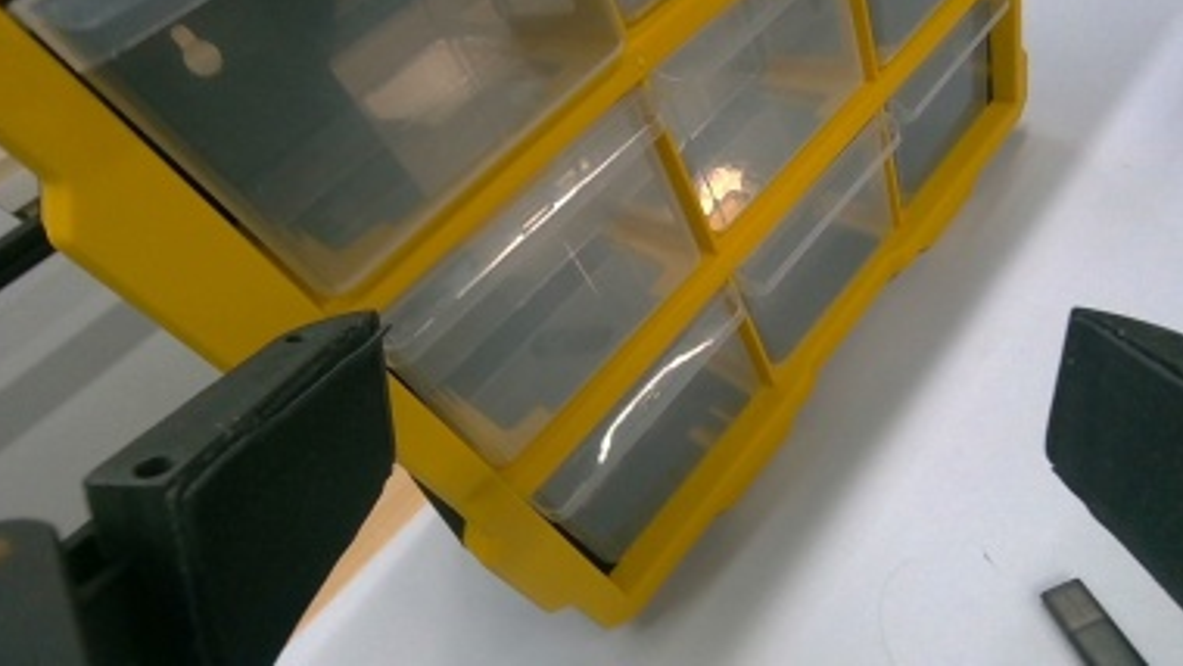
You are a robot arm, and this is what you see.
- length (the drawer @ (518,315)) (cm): 11.0
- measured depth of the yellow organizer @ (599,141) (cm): 21.0
